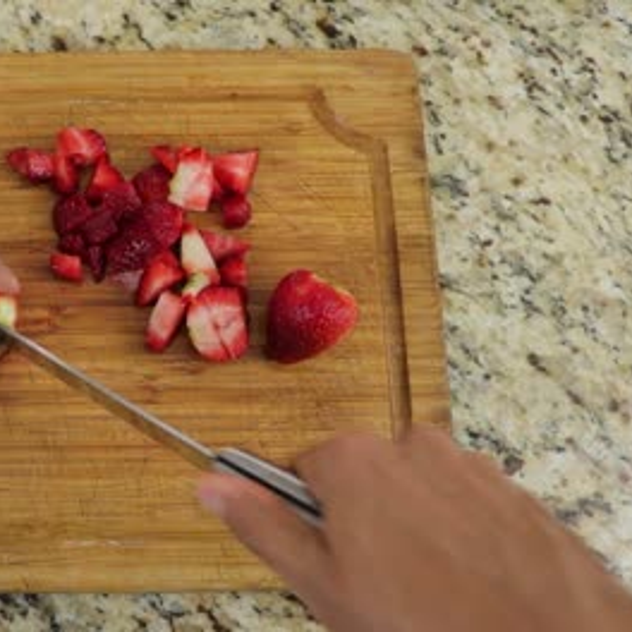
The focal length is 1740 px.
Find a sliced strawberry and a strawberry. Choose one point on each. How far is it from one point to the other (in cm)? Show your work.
Sliced strawberry: at (219, 324), depth ≈ 86.0 cm
Strawberry: at (307, 317), depth ≈ 84.9 cm
Offset in the image plane ≈ 4.3 cm
Depth offset = 86.0 − 84.9 = 1.1 cm
Straight-line distance = √(offset in the image plane² + depth offset²) = √(4.3² + 1.1²) = 4.4 cm
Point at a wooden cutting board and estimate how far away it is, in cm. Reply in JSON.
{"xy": [20, 424], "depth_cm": 86.8}
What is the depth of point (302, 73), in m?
0.91
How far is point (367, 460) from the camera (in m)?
0.66
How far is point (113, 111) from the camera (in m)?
0.91
